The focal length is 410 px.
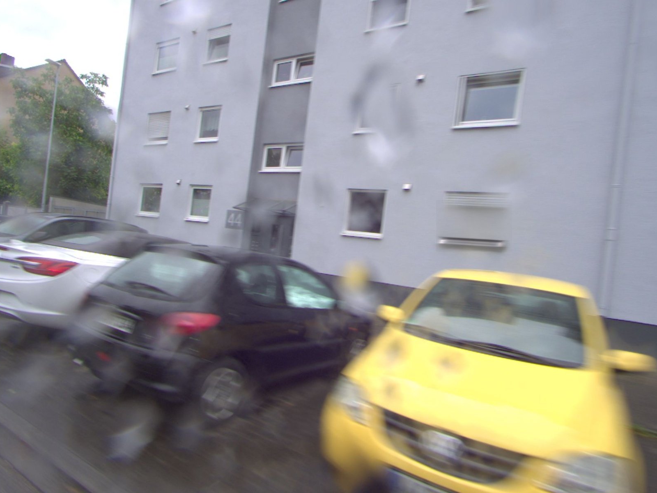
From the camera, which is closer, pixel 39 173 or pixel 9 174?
pixel 39 173

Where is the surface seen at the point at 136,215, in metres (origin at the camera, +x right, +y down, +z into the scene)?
(-7.74, -1.21, 16.31)

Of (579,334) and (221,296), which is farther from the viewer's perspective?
(579,334)

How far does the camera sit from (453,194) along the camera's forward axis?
32.4 ft

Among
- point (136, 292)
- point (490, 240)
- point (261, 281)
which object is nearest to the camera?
point (136, 292)

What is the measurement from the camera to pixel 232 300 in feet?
11.1

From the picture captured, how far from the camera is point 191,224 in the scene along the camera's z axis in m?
14.6

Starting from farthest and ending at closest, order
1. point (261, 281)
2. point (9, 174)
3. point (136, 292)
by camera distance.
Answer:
1. point (9, 174)
2. point (261, 281)
3. point (136, 292)

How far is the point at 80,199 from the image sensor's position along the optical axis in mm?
21226

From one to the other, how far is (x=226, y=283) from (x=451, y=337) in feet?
7.09

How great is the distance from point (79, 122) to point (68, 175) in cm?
296

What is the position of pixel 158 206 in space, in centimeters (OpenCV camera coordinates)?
(-668, -150, 1591)

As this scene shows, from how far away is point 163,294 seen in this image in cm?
313

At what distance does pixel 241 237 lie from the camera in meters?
13.3

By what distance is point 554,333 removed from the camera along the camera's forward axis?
11.7ft

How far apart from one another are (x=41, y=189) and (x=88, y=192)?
2042mm

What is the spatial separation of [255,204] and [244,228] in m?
0.84

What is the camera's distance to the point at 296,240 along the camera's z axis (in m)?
12.1

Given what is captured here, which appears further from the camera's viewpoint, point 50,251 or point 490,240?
point 490,240

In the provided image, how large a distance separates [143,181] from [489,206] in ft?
43.1

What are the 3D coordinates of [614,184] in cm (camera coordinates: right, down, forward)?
(573, -119, 822)

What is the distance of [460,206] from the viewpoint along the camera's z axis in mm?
9779

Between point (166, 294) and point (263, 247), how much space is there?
33.5 ft
